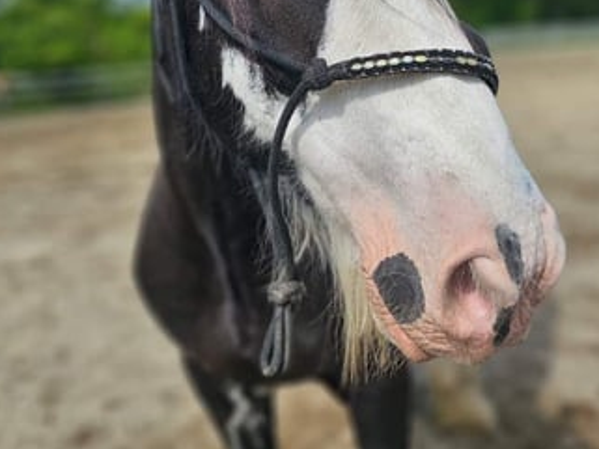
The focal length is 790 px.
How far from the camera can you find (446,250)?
119cm

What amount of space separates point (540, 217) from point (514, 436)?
2.94 metres

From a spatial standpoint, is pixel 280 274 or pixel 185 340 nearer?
pixel 280 274

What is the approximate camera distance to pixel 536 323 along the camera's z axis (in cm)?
507

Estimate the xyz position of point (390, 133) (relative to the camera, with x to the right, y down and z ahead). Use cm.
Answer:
(15, -15, 125)

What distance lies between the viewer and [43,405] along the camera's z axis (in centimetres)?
451

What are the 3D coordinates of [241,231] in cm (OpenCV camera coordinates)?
(-15, 1, 206)

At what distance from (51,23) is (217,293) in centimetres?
1800

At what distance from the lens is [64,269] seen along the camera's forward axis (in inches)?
261

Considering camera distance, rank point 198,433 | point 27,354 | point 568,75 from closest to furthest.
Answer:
point 198,433 → point 27,354 → point 568,75

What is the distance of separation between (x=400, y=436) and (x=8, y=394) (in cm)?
295

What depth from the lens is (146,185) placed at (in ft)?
30.5

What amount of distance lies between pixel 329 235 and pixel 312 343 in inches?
27.7

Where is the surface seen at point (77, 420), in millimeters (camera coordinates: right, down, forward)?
(-1146, 988, 4342)

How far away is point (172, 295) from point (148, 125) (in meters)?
11.1

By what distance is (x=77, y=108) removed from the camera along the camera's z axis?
610 inches

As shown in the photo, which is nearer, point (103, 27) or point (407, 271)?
point (407, 271)

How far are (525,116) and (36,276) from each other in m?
8.32

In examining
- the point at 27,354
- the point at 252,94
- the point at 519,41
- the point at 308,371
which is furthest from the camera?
the point at 519,41

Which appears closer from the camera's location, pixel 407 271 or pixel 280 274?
pixel 407 271

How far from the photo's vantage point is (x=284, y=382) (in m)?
2.33

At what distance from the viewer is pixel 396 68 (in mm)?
1243

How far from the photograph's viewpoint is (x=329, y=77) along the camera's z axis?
1290mm
